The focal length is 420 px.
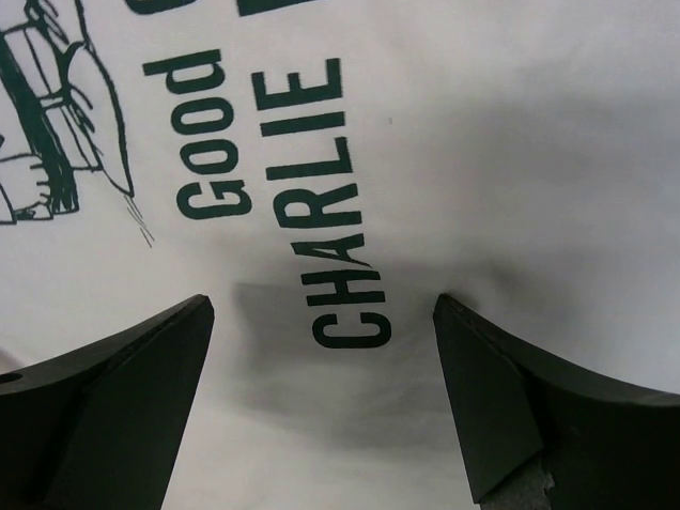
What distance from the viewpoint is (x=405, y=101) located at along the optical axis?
123 millimetres

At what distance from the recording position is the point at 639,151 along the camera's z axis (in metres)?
0.115

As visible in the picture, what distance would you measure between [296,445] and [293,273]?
0.271ft

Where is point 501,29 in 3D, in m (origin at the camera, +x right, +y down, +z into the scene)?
(0.043, -0.060, 0.112)

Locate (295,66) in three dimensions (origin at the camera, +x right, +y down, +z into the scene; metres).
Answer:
(-0.013, -0.057, 0.127)

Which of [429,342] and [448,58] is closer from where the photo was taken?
[448,58]

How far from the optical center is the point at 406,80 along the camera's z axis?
12.1 centimetres

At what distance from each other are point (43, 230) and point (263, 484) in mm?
149

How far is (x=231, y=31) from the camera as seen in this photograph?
0.127 m

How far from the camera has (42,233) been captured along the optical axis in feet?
0.561

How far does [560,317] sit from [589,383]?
0.067m

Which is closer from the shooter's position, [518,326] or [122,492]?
[122,492]

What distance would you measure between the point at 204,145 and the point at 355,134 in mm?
52

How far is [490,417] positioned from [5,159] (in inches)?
7.59

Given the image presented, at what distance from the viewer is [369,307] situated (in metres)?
0.150

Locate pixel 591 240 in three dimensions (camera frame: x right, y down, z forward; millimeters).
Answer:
(76, -5, 125)

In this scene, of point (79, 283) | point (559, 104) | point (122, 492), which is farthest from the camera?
point (79, 283)

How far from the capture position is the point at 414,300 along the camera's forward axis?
0.145 metres

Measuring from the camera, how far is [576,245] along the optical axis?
5.00 inches

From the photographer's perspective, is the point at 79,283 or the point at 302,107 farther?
the point at 79,283

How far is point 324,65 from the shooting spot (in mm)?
125

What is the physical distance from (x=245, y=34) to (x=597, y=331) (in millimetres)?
146

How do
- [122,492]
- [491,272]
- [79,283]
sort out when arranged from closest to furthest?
[122,492]
[491,272]
[79,283]
